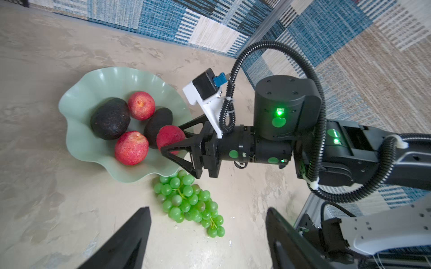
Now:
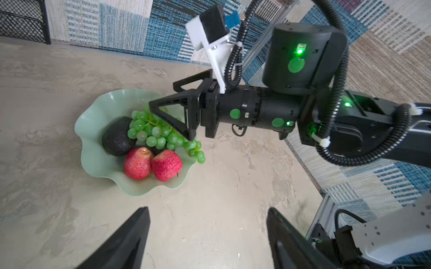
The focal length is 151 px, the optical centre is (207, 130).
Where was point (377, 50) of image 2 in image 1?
[379, 46]
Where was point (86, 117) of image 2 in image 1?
[73, 95]
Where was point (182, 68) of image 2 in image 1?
[180, 51]
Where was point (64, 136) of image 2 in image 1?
[46, 114]
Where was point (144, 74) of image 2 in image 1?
[137, 53]
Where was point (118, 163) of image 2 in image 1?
[109, 147]
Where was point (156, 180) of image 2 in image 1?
[149, 166]
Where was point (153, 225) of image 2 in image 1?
hidden
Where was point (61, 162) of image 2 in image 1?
[43, 143]
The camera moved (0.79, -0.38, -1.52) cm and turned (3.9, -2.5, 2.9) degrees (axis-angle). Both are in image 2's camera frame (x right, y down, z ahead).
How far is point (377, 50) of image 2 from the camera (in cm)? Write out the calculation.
Match in image 1: (379, 46)
Lens distortion: small, but non-square pixels can throw off triangulation
Depth by eye ≈ 50.9 cm
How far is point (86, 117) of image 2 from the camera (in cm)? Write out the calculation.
Match in image 1: (73, 95)
Lens distortion: small
Corrected for the turn = (73, 95) rotated by (-3.9, 2.5, -2.9) degrees = (85, 113)
Parallax in y = 113 − 117 = -4 px, too small to triangulate
Depth by eye ≈ 26.9 cm
